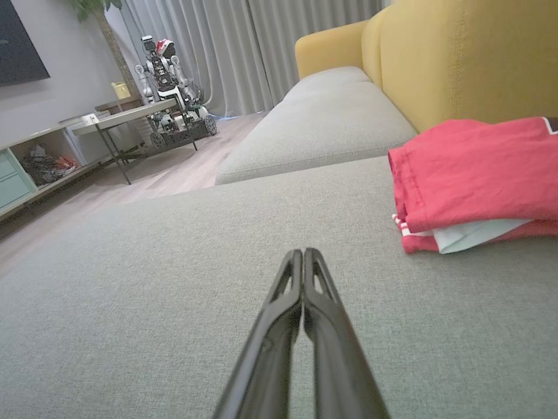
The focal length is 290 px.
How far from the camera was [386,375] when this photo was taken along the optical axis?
18.2 centimetres

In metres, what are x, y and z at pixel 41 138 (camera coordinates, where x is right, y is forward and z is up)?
(-1.873, 2.346, 0.558)

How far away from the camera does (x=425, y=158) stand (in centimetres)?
28.0

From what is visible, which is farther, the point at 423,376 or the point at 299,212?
the point at 299,212

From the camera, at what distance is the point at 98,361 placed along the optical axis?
261mm

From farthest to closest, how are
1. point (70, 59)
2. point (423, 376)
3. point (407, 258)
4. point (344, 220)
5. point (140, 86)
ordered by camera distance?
point (140, 86) > point (70, 59) > point (344, 220) > point (407, 258) > point (423, 376)

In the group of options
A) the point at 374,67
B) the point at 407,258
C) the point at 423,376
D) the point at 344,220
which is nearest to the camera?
the point at 423,376

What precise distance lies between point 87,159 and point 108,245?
2.409m

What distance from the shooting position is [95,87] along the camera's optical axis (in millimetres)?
2947

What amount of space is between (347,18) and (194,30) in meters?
1.750

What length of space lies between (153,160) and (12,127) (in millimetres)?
1008

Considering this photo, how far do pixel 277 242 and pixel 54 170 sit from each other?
2620 mm

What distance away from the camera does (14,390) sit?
0.267m

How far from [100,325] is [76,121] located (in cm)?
253.9

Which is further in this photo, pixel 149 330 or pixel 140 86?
pixel 140 86

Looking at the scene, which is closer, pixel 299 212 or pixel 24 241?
pixel 299 212

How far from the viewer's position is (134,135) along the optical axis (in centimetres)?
318.8

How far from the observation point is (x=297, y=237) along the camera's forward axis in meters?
0.319

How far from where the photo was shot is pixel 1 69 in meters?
2.118

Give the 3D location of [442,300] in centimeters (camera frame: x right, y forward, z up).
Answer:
(12.3, 21.0, -6.9)

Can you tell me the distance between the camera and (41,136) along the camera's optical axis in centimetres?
232.4

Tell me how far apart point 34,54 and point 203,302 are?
312.1cm

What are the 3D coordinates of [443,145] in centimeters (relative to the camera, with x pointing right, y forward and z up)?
(16.8, 28.5, 6.5)
